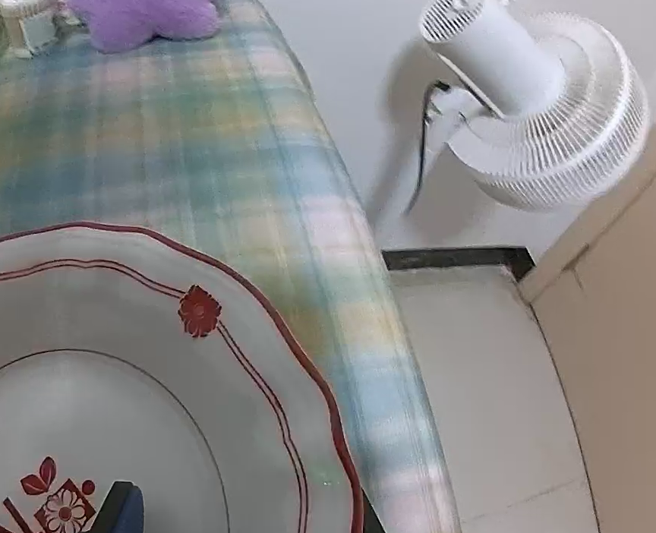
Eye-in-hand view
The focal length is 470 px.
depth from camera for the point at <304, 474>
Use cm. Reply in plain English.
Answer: In camera coordinates, the point at <304, 474> has a depth of 9.7 centimetres.
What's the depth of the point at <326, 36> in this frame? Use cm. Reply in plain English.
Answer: The z-distance from the camera to the point at <326, 36> is 59.5 centimetres.
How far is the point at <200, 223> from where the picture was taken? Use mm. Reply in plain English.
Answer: The distance between the lens and the point at <200, 223> is 279 millimetres.
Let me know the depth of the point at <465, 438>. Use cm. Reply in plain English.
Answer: The point at <465, 438> is at a depth of 102.3 centimetres.
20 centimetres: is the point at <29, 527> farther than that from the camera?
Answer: nope
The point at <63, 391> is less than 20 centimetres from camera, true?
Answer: yep
